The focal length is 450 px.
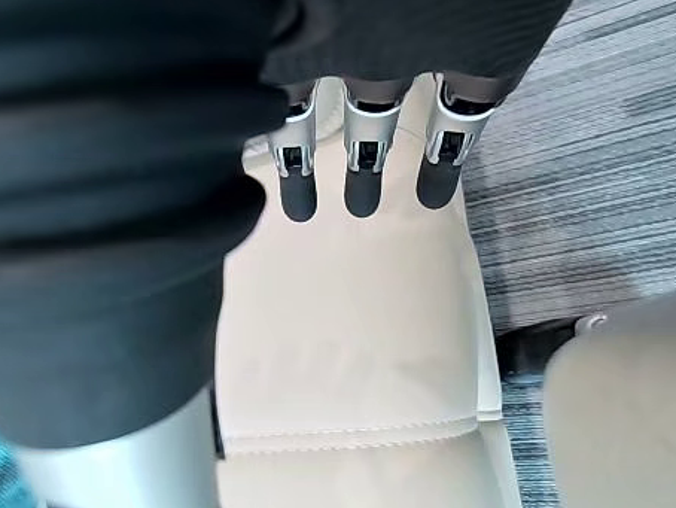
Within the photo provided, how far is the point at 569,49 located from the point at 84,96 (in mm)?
731

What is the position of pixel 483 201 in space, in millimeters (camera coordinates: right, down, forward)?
(205, -73, 638)

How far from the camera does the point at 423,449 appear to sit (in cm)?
27.3

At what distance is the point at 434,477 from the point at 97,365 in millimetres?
260

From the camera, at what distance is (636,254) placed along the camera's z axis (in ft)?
1.85

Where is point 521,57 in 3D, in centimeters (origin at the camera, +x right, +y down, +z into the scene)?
(3.4, -3.7, 8.4)

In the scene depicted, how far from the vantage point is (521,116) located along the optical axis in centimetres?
63.6

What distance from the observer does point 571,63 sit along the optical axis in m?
0.62

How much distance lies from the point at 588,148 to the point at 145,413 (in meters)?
0.66

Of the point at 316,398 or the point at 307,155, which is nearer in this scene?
the point at 307,155

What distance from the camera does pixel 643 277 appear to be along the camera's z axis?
0.56m

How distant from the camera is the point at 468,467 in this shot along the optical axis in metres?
0.29

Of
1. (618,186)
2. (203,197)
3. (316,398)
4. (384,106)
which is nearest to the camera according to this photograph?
(203,197)

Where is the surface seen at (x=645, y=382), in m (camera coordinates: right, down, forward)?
(0.138, 0.058, 0.206)

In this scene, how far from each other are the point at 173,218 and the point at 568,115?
0.68 m

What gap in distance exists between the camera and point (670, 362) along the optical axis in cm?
20.0

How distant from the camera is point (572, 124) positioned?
0.61 m

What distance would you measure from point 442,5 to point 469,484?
29.1 centimetres

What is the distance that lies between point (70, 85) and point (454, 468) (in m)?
0.30

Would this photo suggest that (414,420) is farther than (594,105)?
No

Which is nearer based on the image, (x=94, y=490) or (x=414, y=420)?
(x=94, y=490)

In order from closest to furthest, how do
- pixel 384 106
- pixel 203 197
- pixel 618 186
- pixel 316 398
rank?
1. pixel 203 197
2. pixel 384 106
3. pixel 316 398
4. pixel 618 186

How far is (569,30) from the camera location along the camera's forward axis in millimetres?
630
